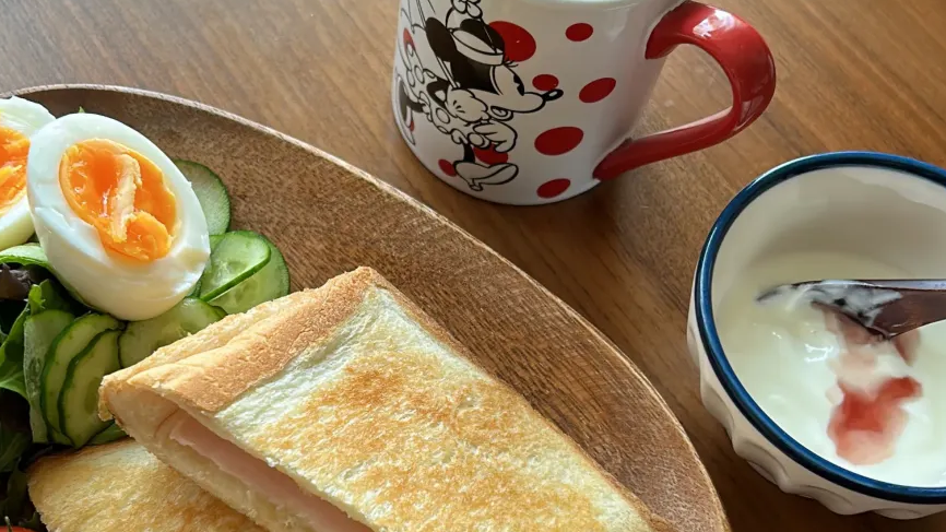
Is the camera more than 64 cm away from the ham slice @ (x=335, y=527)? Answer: nope
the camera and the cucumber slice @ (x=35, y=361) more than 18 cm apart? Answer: yep
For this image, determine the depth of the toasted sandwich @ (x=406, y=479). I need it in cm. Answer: 35.3
